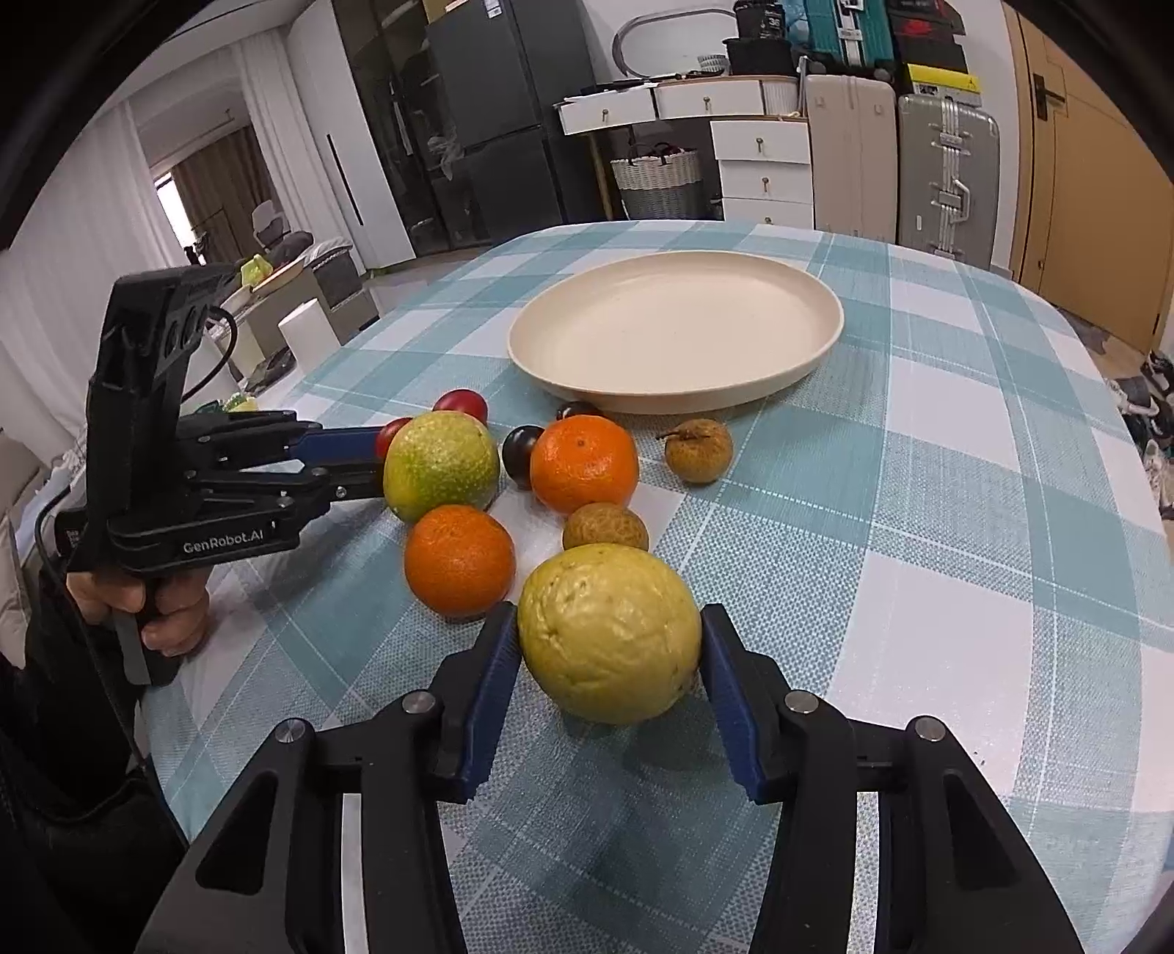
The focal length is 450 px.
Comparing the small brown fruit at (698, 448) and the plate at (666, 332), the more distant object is the plate.
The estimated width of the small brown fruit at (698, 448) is 2.8 centimeters.
